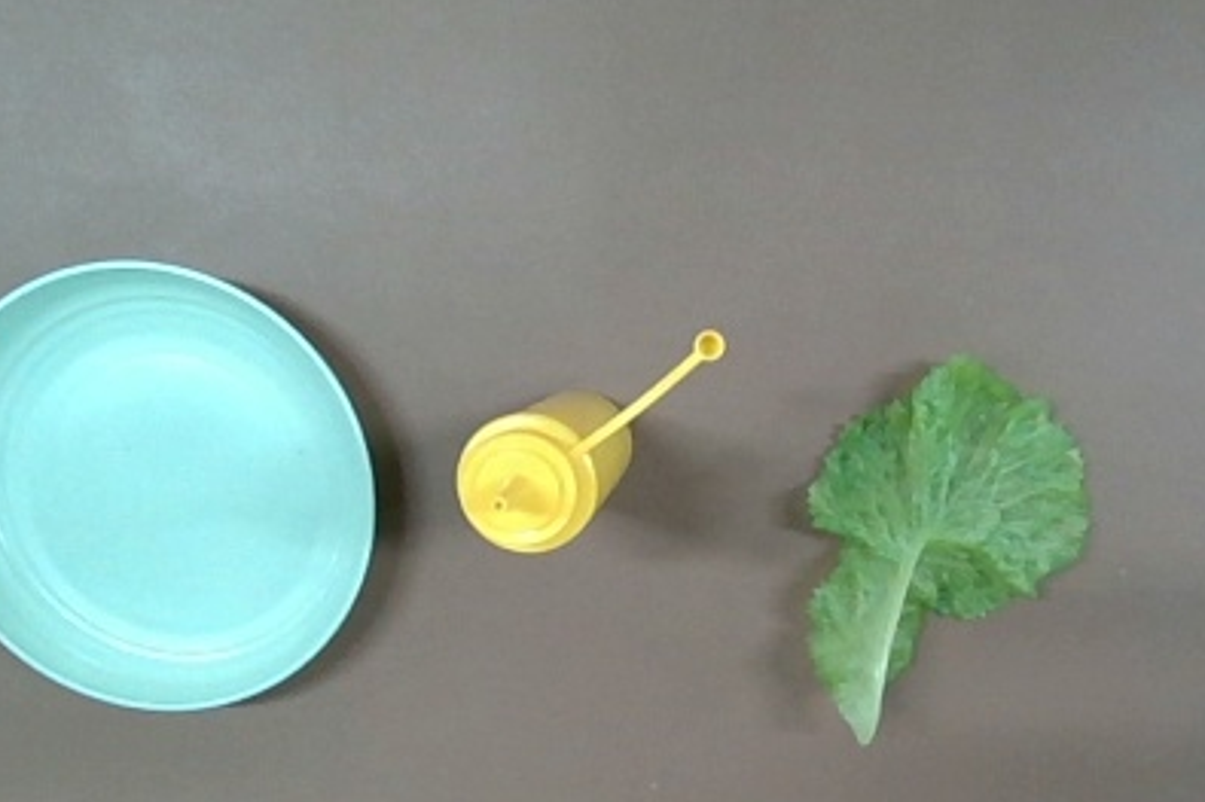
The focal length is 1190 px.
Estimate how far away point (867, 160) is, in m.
0.512
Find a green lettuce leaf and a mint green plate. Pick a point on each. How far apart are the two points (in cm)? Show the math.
Green lettuce leaf: at (947, 492), depth ≈ 52.2 cm
Mint green plate: at (147, 486), depth ≈ 53.4 cm
Gap in the image plane ≈ 36.1 cm
Depth gap = 53.4 - 52.2 = 1.2 cm
Total distance = sqrt(gap in the image plane^2 + depth gap^2) = sqrt(36.1^2 + 1.2^2) = 36.1 cm
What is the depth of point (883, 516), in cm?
52.5
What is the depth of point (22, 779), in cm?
56.9
